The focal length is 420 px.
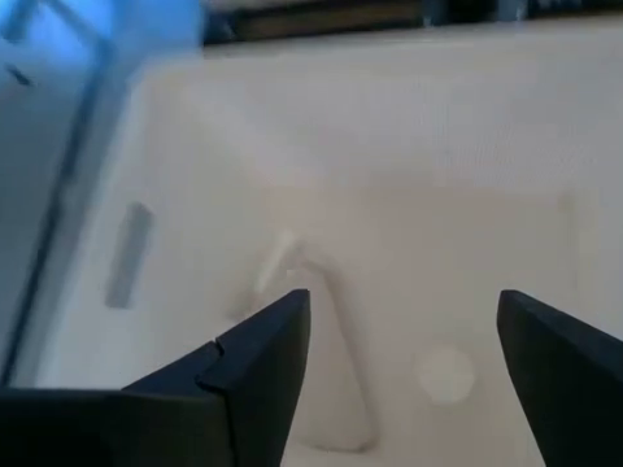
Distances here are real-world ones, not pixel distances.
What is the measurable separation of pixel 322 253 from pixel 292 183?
0.282ft

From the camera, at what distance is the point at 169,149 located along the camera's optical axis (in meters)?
0.366

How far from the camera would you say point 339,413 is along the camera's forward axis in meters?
0.387

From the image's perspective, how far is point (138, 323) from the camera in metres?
0.335

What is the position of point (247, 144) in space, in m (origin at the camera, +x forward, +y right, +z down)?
(0.419, -0.061, -0.087)

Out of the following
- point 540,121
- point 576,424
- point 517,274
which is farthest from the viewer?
point 517,274

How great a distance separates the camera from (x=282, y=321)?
8.4 centimetres

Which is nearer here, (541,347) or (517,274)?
(541,347)

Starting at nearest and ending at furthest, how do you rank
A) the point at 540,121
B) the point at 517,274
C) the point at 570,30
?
the point at 570,30, the point at 540,121, the point at 517,274

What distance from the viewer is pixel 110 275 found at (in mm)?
313

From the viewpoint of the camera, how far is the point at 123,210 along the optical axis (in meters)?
0.324

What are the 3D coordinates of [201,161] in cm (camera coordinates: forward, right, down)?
(40.3, -10.1, -6.7)

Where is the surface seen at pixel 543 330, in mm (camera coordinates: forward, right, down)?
(77, 45, 19)

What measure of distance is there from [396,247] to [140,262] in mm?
250

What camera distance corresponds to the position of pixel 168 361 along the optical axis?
0.363m

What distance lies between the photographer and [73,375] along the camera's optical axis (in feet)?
0.932

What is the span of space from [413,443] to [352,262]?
0.189 m

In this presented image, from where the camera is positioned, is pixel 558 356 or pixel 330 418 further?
pixel 330 418

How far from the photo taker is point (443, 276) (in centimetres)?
42.5

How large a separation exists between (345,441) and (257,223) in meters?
0.251

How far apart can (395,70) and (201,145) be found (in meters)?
0.195

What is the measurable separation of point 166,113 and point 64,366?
0.203m
